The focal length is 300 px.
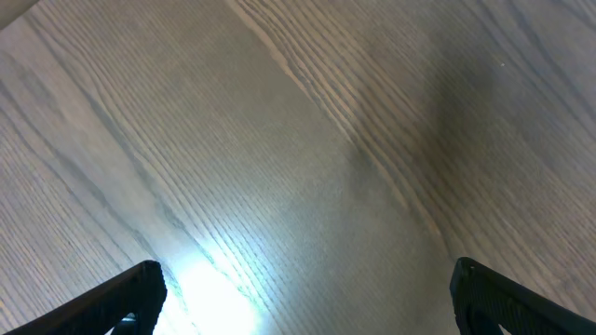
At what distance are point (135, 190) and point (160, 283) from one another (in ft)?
0.878

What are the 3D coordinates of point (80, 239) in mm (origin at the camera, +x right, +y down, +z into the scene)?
(-237, 77, 323)

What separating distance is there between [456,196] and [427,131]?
0.075 meters

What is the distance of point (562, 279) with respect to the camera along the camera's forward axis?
30.5 centimetres

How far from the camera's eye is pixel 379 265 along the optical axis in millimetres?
311

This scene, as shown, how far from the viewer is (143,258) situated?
31.9 centimetres

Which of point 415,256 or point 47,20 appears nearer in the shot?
point 415,256

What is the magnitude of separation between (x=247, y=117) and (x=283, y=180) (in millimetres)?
79

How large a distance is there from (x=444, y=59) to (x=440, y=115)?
6.4cm

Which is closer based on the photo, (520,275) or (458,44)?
(520,275)

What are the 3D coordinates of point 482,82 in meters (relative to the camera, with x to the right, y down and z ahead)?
(0.198, -0.093, 0.325)

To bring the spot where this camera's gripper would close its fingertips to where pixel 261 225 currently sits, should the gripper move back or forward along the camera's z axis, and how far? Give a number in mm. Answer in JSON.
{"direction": "forward", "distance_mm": 223}

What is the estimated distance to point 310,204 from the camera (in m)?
0.319

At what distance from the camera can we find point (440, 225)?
0.313 m

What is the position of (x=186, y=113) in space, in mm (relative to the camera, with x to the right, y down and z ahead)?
(-124, -61, 331)

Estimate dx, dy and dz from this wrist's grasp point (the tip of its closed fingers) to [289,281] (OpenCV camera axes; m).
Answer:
(-0.010, 0.084, 0.217)

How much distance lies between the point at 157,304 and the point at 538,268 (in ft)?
1.195

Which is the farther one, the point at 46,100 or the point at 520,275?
the point at 46,100

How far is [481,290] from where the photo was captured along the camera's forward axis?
0.257 feet

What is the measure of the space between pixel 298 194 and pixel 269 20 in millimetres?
198

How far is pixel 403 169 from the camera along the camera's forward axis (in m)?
0.319

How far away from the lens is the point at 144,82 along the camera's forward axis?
1.100 feet

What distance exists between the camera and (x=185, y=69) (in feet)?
1.100

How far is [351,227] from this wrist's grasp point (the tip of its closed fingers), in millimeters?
229

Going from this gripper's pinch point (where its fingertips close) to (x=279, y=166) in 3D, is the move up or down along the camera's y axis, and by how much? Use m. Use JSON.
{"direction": "up", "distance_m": 0.036}
